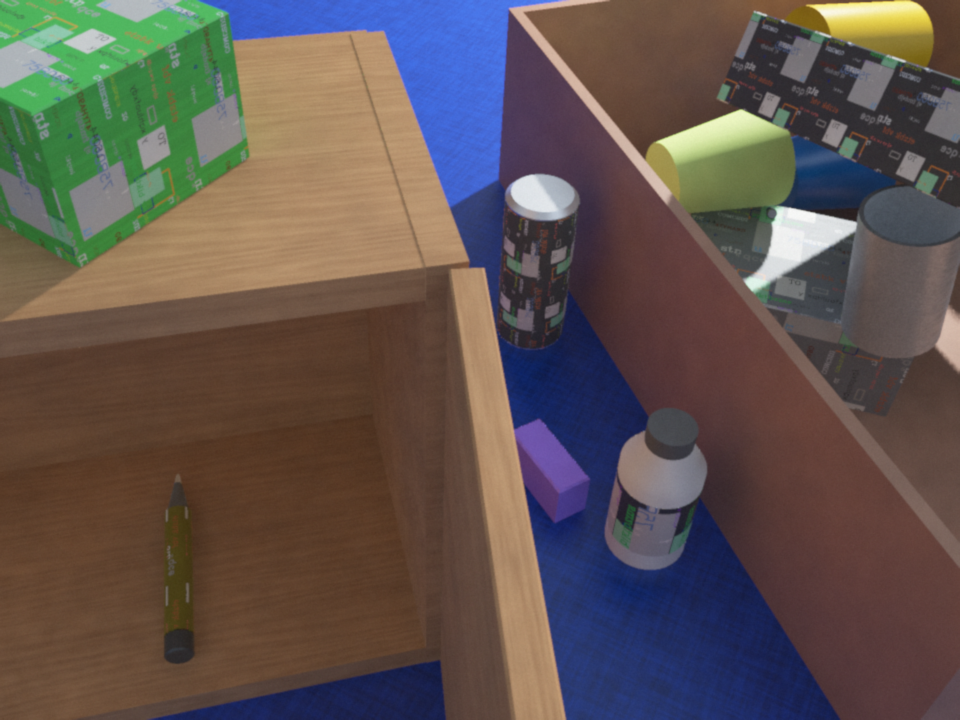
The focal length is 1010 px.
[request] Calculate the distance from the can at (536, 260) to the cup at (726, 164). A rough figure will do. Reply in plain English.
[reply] A string stretched from the can at (536, 260) to the cup at (726, 164) would measure 0.16m.
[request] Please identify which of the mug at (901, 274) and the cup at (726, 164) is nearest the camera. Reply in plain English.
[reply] Between the mug at (901, 274) and the cup at (726, 164), the lens is nearest to the mug.
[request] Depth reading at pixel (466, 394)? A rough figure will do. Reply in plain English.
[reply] In camera coordinates, pixel (466, 394) has a depth of 0.34m.
